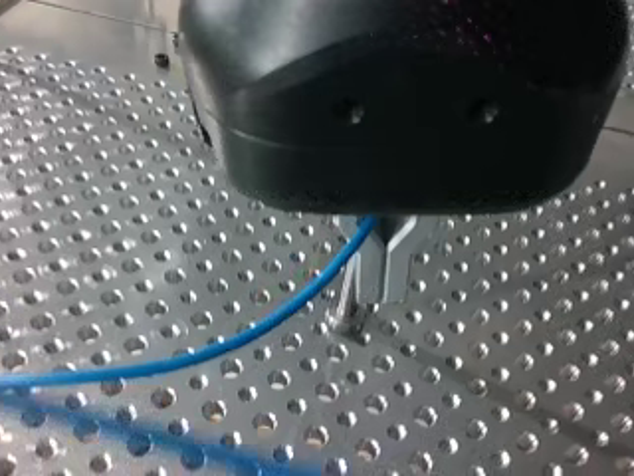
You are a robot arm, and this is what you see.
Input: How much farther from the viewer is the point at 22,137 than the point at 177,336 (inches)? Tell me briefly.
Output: Around 3.2 inches deeper.
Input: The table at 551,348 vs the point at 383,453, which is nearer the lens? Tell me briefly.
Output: The point at 383,453 is the nearer one.
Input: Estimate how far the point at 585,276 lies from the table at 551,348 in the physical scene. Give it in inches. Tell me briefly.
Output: Roughly 2.2 inches in a straight line.
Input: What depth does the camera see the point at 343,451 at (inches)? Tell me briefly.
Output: Its depth is about 8.8 inches.
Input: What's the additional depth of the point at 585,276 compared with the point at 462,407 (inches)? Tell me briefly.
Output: The gap is 2.5 inches.
